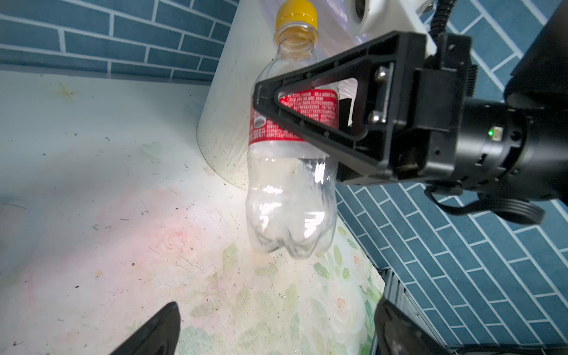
Compared with the fingertips, the yellow cap sits off to the side by 2.2 centimeters to the right.
Seen from the wrist camera, the red label is offset from the fingertips by 2.6 centimeters to the right.
The distance from the camera to the red label is 12.6 centimeters.
